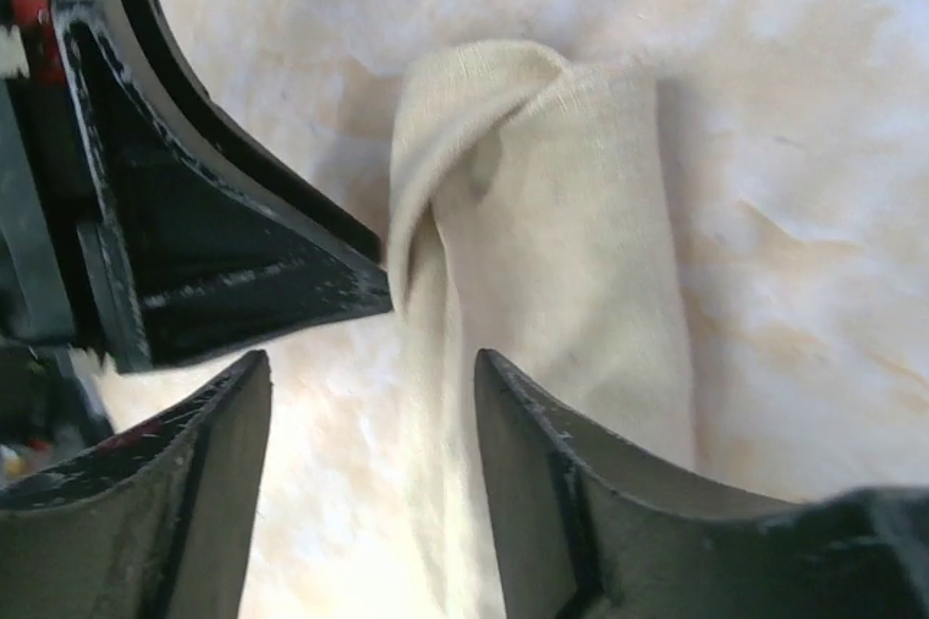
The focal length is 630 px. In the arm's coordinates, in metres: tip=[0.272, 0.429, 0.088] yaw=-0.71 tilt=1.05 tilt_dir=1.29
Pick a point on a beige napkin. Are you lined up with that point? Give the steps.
Beige napkin: pixel (530, 237)
Spot straight below the gripper: (498, 346)
Offset right in the image: about 0.013 m
Offset up in the image: about 0.035 m
Image right, in the arm's axes = (cos(yaw), sin(yaw)) = (cos(-0.71), sin(-0.71)) = (0.758, -0.652)
Image up, in the arm's axes = (-sin(yaw), cos(yaw)) = (0.652, 0.758)
Move = offset right * image right + offset up * image up = 0.013 * (0.758, -0.652) + 0.035 * (0.652, 0.758) = (0.033, 0.018) m
Target = tip + move = (0.272, 0.429) + (0.033, 0.018) = (0.305, 0.447) m
Length of the move = sqrt(0.033^2 + 0.018^2) = 0.038 m
Lined up (within 0.02 m)? 0.038 >= 0.02, so no
